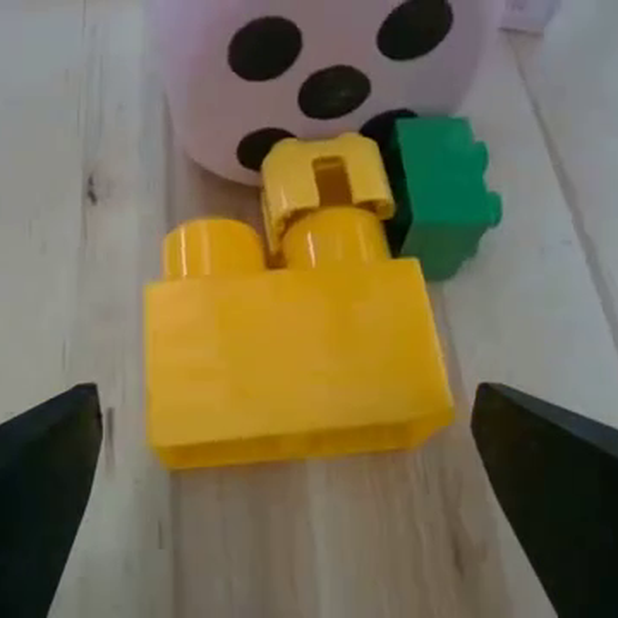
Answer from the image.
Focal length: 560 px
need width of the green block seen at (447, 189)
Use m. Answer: ~0.025 metres
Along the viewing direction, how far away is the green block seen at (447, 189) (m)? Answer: ~0.133 metres
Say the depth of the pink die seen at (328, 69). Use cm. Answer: ~12.7 centimetres
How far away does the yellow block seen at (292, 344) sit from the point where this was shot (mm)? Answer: ~118 millimetres
